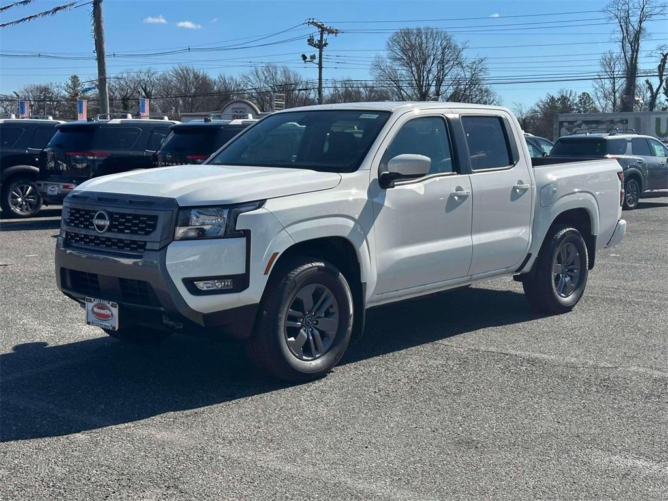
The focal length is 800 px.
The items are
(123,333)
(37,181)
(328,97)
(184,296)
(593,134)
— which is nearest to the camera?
(184,296)

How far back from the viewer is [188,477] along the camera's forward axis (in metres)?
3.97

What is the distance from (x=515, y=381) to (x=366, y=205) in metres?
1.62

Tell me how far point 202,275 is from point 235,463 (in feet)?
4.12

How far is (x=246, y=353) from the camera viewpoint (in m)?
6.00

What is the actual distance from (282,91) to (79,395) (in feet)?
234

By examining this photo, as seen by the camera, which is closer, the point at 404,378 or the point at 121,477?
the point at 121,477

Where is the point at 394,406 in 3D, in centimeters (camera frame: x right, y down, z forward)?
(39, 99, 507)

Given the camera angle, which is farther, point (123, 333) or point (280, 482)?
point (123, 333)

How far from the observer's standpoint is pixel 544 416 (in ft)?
16.1

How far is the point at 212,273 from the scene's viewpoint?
493 cm

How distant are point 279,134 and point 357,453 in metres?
3.14

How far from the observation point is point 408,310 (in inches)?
312

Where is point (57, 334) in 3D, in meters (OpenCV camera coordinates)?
(-2.34, 0.72, 6.77)

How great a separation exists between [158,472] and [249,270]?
1459 millimetres

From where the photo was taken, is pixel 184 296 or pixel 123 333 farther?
pixel 123 333

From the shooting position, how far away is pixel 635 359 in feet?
20.3

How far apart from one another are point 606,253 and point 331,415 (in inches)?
324

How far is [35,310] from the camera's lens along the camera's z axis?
25.1 ft

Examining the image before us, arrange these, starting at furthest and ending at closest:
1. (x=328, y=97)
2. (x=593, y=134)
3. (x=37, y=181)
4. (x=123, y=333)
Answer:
(x=328, y=97) > (x=593, y=134) > (x=37, y=181) > (x=123, y=333)

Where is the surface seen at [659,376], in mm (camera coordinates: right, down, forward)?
(2343, 910, 5746)

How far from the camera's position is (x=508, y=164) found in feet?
23.2

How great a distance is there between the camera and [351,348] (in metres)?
6.50
